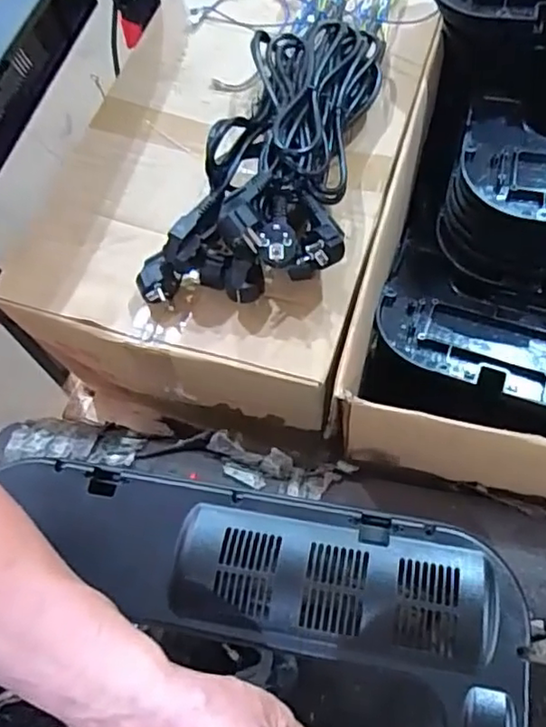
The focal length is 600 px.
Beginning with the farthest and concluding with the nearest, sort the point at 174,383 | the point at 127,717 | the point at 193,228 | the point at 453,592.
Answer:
the point at 174,383, the point at 193,228, the point at 453,592, the point at 127,717

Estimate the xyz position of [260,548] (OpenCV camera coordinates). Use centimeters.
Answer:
(-0.9, 14.8, 49.4)

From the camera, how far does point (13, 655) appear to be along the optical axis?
386 millimetres

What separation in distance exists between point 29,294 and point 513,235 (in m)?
0.473

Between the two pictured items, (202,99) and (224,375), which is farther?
(202,99)

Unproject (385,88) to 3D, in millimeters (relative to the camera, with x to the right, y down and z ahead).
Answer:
(129, -315, 664)

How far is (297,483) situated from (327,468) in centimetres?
3.1

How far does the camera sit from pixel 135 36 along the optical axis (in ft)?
2.805

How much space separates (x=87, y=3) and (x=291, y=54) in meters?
0.281

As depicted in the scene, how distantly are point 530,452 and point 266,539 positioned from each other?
22.4 cm

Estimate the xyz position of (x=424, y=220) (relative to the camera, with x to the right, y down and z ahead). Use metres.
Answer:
(0.177, -0.167, 0.683)

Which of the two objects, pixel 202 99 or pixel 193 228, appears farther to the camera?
pixel 202 99

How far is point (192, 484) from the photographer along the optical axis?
532 millimetres

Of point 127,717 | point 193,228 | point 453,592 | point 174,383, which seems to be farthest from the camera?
point 174,383

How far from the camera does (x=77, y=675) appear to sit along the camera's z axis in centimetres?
38.2

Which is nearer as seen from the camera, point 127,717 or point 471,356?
point 127,717

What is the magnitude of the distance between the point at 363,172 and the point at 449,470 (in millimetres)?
311

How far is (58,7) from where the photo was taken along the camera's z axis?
66.5cm

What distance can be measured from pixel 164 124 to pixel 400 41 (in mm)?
287

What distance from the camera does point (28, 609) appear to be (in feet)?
1.284

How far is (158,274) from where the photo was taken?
562mm

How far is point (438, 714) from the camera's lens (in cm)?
63.0

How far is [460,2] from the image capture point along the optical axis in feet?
1.943
